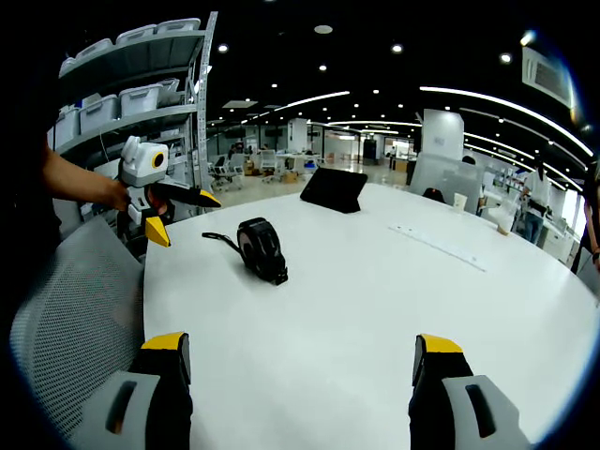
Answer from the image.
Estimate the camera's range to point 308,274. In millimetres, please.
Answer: 321 mm or so.
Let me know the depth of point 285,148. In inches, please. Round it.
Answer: Roughly 205 in.
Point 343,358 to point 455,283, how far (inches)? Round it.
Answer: I get 10 in.
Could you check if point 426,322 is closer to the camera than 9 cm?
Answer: no
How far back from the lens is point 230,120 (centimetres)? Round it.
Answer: The depth is 477 cm.
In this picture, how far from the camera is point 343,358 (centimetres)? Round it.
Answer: Around 18 cm.
